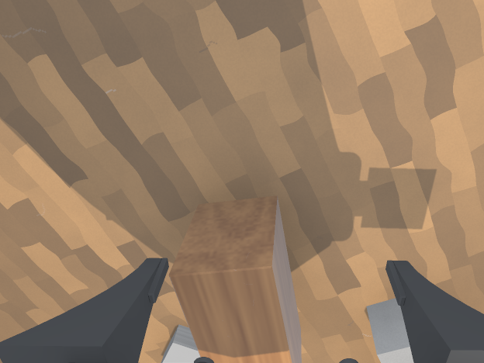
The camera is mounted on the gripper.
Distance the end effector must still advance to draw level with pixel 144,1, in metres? Pixel 144,1 is 0.053 m ahead.
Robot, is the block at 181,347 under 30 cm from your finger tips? Yes
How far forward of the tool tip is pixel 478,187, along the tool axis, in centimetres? 4.7 cm in the pointing direction.
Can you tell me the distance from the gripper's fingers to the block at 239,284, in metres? Roughly 0.018 m.
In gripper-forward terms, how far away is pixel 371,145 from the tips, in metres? Looks like 0.050 m.
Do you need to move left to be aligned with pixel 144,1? Yes
